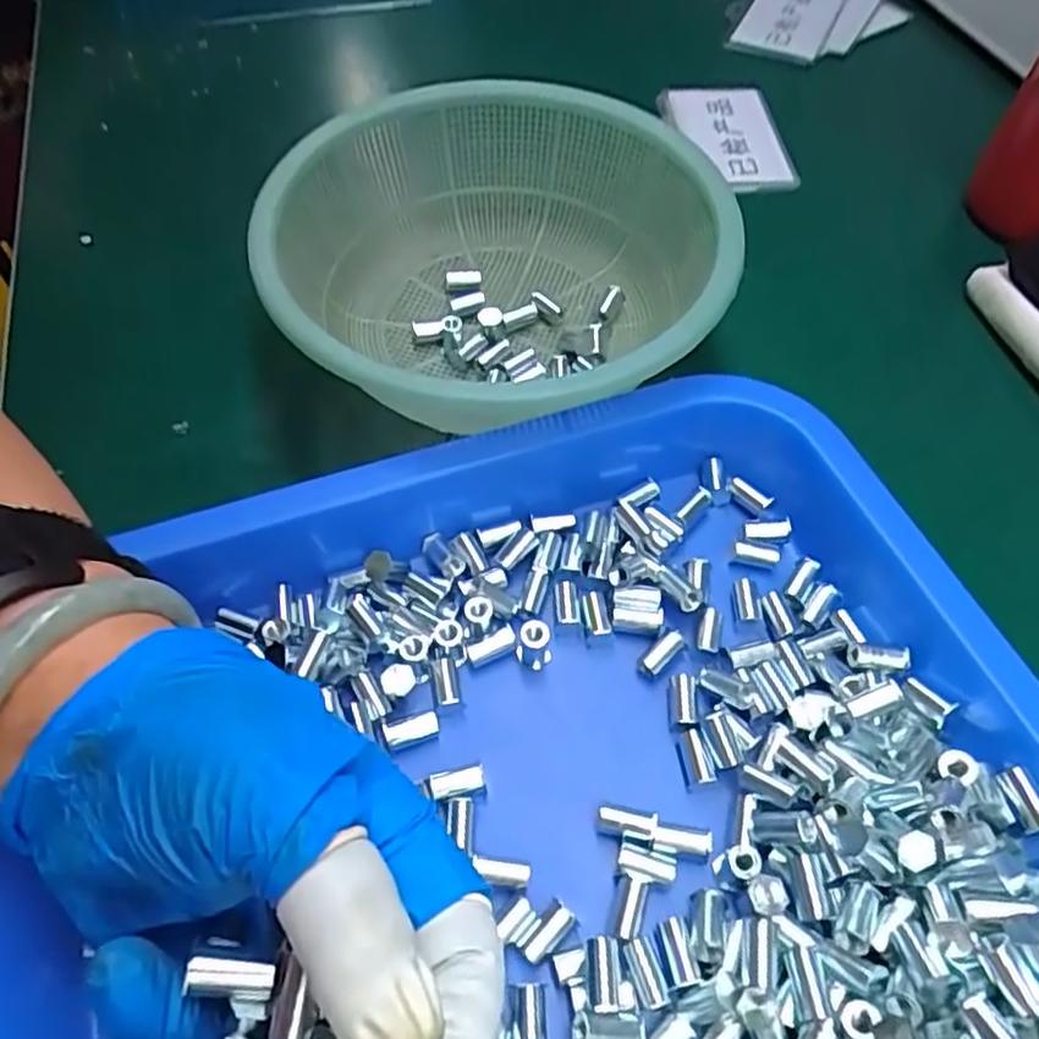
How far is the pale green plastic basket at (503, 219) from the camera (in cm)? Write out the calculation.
Endpoints: (246, 256), (745, 256)
Real span: about 21.3 cm
Span in the image = 745 - 246 = 499 px
Focal length: about 790 px
Distance = focal length * real span / span in the image = 790 * 21.3 / 499 = 33.7 cm
